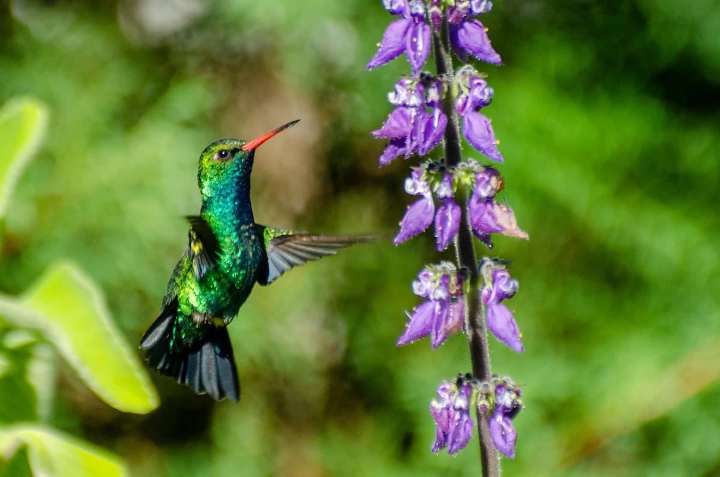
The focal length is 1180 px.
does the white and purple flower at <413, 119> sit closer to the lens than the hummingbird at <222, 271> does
yes
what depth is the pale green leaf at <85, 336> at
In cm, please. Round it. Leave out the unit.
35
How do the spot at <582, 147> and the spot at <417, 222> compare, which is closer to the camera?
spot at <417, 222>
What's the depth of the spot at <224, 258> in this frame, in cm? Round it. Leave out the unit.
41
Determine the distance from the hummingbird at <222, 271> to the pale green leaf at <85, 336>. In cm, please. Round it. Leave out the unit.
7
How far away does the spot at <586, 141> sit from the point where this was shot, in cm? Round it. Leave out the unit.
55
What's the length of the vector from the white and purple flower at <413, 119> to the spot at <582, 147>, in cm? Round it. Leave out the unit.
24
